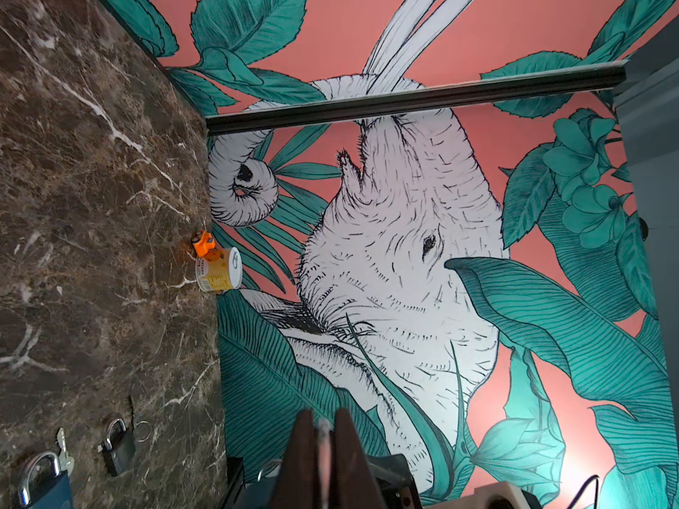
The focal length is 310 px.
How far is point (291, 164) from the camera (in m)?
0.74
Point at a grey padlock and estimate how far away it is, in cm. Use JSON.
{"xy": [120, 445], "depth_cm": 32.4}
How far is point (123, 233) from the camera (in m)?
0.38
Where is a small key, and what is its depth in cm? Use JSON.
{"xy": [65, 459], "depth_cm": 27.3}
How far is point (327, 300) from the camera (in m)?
0.71
